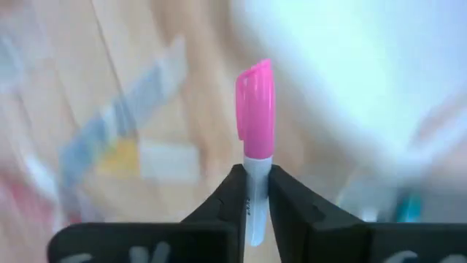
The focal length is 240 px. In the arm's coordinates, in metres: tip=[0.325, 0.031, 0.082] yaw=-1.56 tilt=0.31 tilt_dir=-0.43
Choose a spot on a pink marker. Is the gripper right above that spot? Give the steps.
Pink marker: pixel (255, 109)
Where the gripper would land: (231, 145)
Gap right in the image ≈ -0.005 m (measured in the arm's xy plane; from this camera angle, the point appears right of the landing spot)
Gap up in the image ≈ 0.029 m
Image right, in the arm's axes = (cos(yaw), sin(yaw)) = (cos(-1.56), sin(-1.56)) = (0.011, -1.000)
Image up, in the arm's axes = (-sin(yaw), cos(yaw)) = (1.000, 0.011)
Move = gap right × image right + gap up × image up = -0.005 × (0.011, -1.000) + 0.029 × (1.000, 0.011) = (0.029, 0.005) m
New position = tip + move = (0.325, 0.031) + (0.029, 0.005) = (0.354, 0.036) m
Length of the move = √(0.029² + 0.005²) = 0.029 m
Lined up (within 0.02 m)? 0.029 ≥ 0.02, so no
